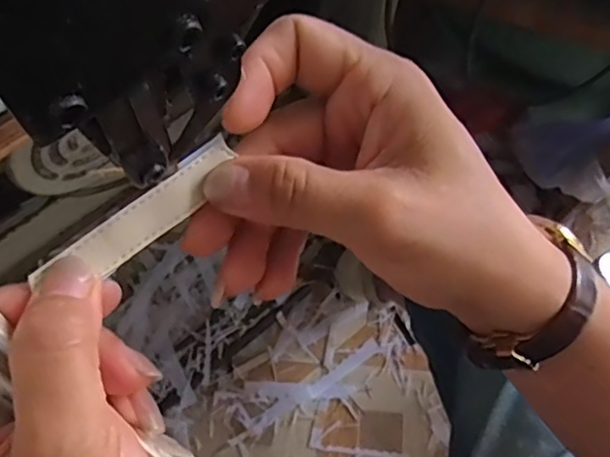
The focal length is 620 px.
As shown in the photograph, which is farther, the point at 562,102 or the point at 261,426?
the point at 261,426

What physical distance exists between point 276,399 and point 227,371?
9.2 cm

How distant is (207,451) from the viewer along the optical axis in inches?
38.03

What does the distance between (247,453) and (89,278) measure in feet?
2.836

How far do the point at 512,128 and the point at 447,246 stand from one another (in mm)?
835

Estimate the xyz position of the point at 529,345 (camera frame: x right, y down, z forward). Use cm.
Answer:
(7.8, 4.1, 21.5)

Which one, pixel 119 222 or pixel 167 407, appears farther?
pixel 167 407

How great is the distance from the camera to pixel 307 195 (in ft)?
0.599

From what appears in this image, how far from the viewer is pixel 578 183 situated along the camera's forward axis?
36.09 inches

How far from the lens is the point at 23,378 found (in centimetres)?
15.9

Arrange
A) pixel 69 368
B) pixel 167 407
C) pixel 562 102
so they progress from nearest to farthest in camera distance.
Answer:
pixel 69 368 → pixel 562 102 → pixel 167 407

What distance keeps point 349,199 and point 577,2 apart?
728 millimetres

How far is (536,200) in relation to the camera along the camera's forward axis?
1112 millimetres

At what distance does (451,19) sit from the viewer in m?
0.946

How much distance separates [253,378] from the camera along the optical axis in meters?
1.014

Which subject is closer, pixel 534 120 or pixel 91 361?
pixel 91 361

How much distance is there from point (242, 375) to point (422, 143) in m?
0.879

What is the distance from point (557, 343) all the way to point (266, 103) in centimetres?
12.9

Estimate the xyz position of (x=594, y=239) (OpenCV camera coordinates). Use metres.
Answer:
(0.533, 0.019, 1.137)

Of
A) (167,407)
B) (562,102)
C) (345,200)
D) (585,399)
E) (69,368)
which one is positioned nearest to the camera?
(69,368)

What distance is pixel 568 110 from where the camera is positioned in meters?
0.861

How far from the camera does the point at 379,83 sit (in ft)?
0.626

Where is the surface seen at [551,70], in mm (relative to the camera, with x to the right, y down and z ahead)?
(334, -213, 834)
